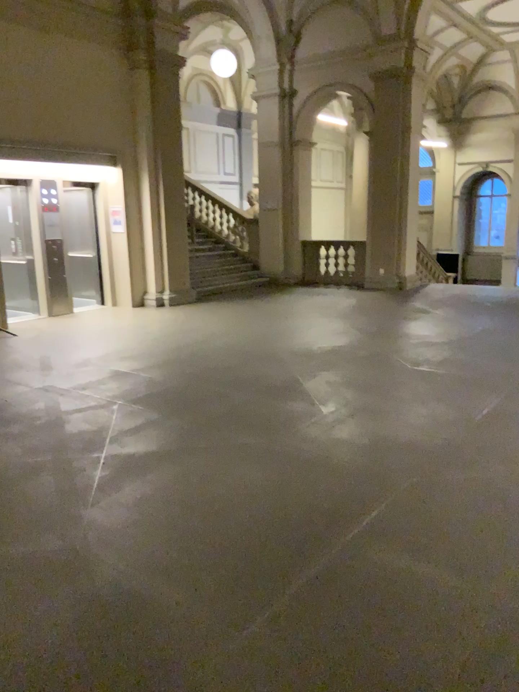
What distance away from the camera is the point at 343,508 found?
3098mm

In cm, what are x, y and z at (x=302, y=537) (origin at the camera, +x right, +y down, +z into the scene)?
(22, 97, 282)

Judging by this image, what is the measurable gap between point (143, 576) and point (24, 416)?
248 centimetres

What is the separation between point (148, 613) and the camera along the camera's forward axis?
230 cm

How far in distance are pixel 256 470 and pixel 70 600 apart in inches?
57.0

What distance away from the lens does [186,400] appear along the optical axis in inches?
194

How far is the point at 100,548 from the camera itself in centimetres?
275

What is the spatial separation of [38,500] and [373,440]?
2183 millimetres

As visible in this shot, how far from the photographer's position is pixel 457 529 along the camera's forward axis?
2846 millimetres

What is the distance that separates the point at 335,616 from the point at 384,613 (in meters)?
0.19

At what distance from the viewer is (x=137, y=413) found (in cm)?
461

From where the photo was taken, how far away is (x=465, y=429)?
4.17 m

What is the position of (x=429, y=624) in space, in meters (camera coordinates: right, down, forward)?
(0.65, 1.09, 2.19)

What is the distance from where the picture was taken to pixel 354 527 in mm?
2902

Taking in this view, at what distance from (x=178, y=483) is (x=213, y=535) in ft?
2.02

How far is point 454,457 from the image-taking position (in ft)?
12.2

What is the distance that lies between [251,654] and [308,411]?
265 centimetres

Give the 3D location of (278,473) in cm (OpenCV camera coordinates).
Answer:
(12, 83, 354)
